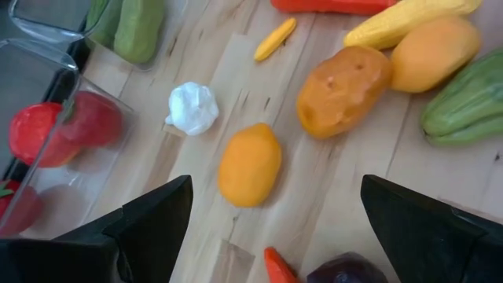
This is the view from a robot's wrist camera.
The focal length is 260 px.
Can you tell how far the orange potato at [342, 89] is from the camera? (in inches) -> About 8.4 inches
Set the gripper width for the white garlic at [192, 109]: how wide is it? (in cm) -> About 5.4 centimetres
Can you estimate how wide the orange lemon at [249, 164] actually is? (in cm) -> About 5.3 centimetres
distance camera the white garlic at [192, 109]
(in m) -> About 0.266 metres
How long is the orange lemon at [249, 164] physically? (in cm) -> About 8.2 centimetres
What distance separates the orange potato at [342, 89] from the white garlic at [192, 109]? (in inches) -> About 5.8 inches
